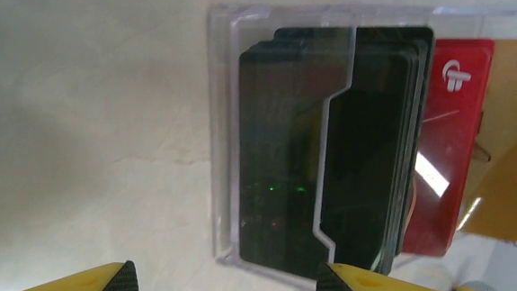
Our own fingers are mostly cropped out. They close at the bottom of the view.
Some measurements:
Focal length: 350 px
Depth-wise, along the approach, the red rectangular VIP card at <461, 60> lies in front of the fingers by 6 cm.
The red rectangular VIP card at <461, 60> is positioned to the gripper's right.
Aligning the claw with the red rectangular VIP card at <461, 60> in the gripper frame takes 9 cm to the right and 5 cm up.
